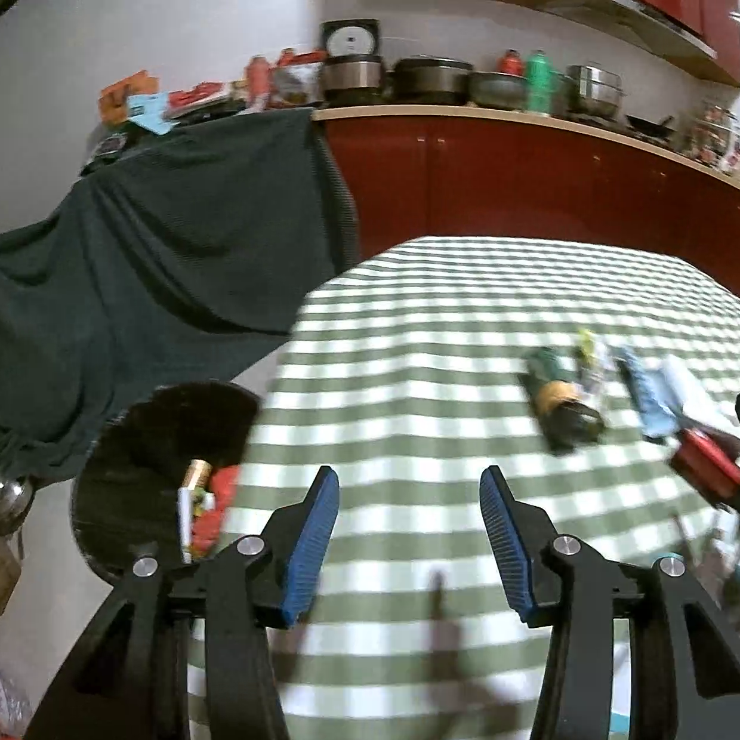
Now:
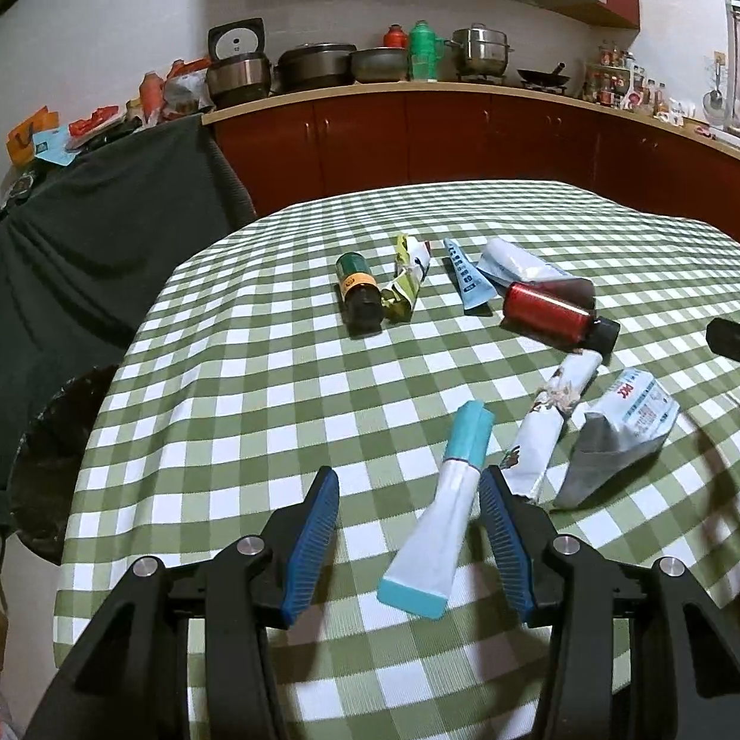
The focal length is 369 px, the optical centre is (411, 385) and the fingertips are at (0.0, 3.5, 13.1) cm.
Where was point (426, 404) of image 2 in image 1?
[624, 542]
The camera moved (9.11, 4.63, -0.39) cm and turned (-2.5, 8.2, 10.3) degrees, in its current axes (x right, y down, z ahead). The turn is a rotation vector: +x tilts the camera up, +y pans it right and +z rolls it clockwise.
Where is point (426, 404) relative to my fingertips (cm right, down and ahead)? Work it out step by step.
Same point in image 1: (624, 542)
Lens distortion: too large to triangulate
Depth ≈ 17.7 cm
Right of the camera = (x − centre x) × depth / focal length = (426 − 411) × 17.7 / 369 = 0.7 cm
Down from the camera = (y − centre y) × depth / focal length = (404 − 385) × 17.7 / 369 = 0.9 cm
From the fingertips = (right, down, depth) − fingertips = (0.7, 0.9, 17.7) − (0.0, 3.5, 13.1) = (0.7, -2.6, 4.6) cm
Between the fingers? no
